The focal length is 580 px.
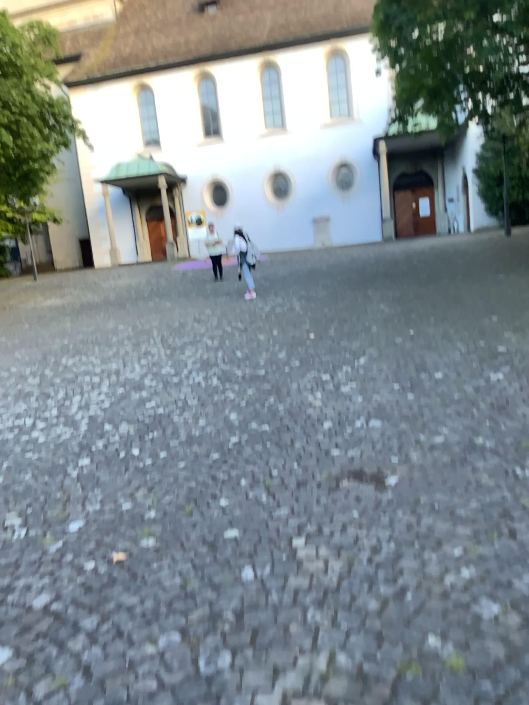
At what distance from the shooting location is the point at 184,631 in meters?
2.16

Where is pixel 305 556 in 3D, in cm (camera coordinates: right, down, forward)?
(19, 95, 262)

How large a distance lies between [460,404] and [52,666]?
3.42m

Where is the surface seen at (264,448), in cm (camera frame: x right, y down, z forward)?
(1, 74, 414)

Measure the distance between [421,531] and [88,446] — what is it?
291cm

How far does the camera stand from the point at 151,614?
2.29m

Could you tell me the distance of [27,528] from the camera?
3268 millimetres

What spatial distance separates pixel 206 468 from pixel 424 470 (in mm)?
1409

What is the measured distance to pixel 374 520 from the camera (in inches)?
114

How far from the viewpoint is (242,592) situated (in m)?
2.38

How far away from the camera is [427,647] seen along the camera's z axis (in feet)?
6.31

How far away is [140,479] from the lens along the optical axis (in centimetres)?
383

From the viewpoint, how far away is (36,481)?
405 centimetres

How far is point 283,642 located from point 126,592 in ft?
2.56

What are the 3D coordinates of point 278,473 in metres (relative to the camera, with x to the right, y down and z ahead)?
(0.09, 0.81, 3.66)

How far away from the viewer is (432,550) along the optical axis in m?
2.55
